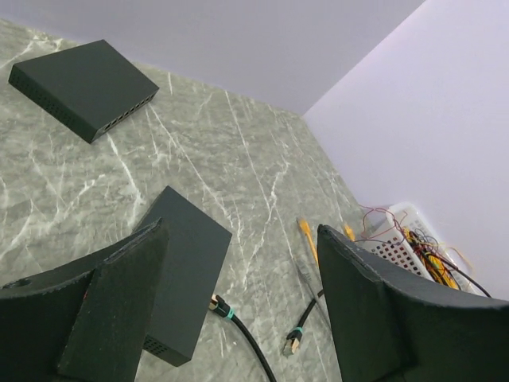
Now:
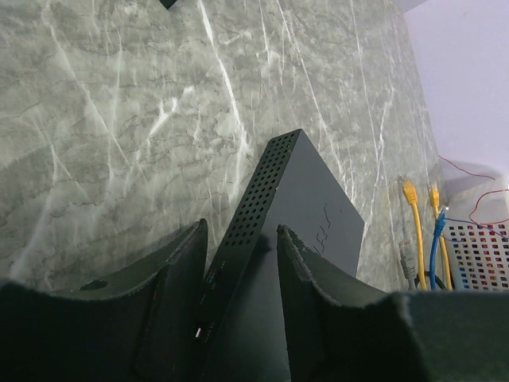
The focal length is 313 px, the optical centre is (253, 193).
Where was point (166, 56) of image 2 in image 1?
[89, 163]
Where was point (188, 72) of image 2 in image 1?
[101, 168]
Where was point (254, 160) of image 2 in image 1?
[146, 206]
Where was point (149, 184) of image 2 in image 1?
[78, 215]
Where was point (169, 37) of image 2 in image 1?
[90, 155]
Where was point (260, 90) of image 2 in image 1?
[151, 173]
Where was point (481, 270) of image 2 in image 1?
hidden
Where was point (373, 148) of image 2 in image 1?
[263, 200]
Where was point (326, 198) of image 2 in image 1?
[190, 218]
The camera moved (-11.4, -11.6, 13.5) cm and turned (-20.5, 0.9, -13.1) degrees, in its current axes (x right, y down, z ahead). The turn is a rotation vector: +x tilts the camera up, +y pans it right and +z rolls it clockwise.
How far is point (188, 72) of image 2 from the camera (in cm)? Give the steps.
Same point in image 1: (101, 168)
Lens distortion: small
With the camera's turn undone = (101, 168) rotated by (20.5, -0.9, 13.1) degrees = (100, 6)
Parallax in x = 100 - 188 = -88 px
Pixels from centre = 100 - 253 = -153 px
Depth = (focal length * move right - pixels from centre * move ahead) / parallax = (313 * (-11.4) - (-153) * 13.5) / (-88) = (-3568.2 - (-2065.5)) / (-88) = -1502.7 / (-88) = 17.1 cm
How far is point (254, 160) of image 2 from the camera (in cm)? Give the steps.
Same point in image 1: (146, 206)
Lens distortion: small
With the camera's turn undone = (146, 206) rotated by (20.5, -0.9, 13.1) degrees = (146, 63)
Parallax in x = 146 - 254 = -108 px
Pixels from centre = 146 - 253 = -107 px
Depth = (focal length * move right - pixels from centre * move ahead) / parallax = (313 * (-11.4) - (-107) * 13.5) / (-108) = (-3568.2 - (-1444.5)) / (-108) = -2123.7 / (-108) = 19.7 cm
